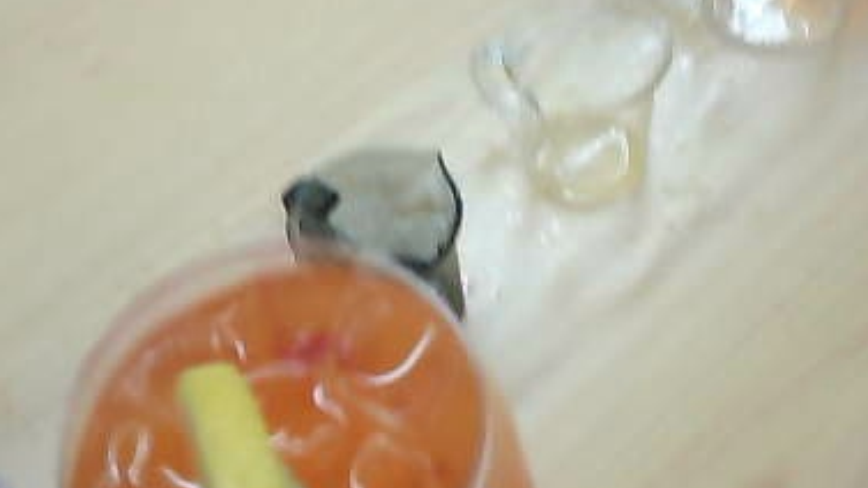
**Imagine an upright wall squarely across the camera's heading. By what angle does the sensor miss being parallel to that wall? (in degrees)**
54 deg

